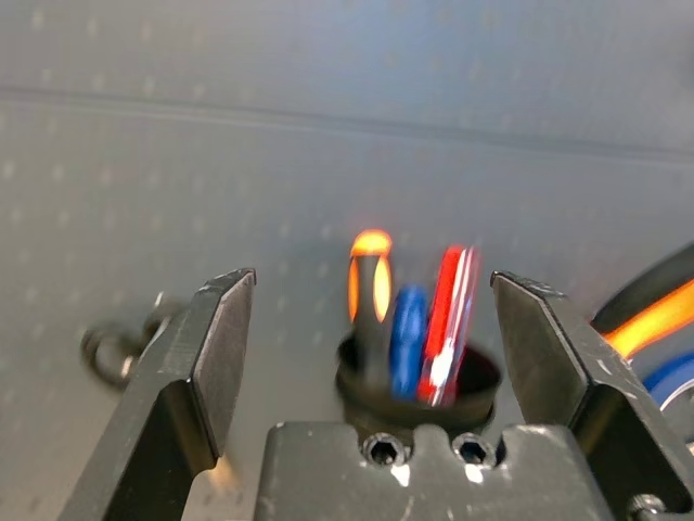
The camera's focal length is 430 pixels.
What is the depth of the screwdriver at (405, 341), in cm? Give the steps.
Physical size ≈ 1.9 cm
Edge pixels: (390, 340), (423, 343)
Size in pixels = sqrt((423 - 390)^2 + (343 - 340)^2) = 33 px
Distance = focal length * physical size / size in pixels = 430 * 1.9 / 33 = 24.8 cm
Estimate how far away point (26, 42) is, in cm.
20.4
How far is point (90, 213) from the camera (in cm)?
23.6
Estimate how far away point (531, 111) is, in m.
0.241
